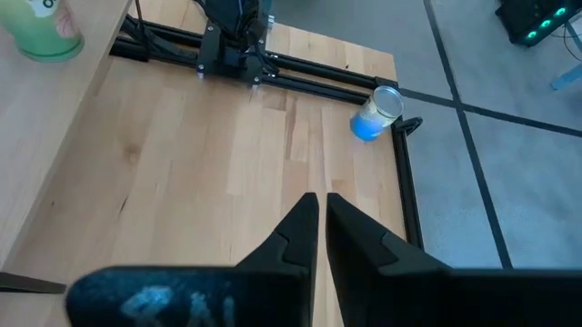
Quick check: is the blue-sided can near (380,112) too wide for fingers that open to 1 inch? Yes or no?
Yes.
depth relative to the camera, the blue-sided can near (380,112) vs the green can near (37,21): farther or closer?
farther
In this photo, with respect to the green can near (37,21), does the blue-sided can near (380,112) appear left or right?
right
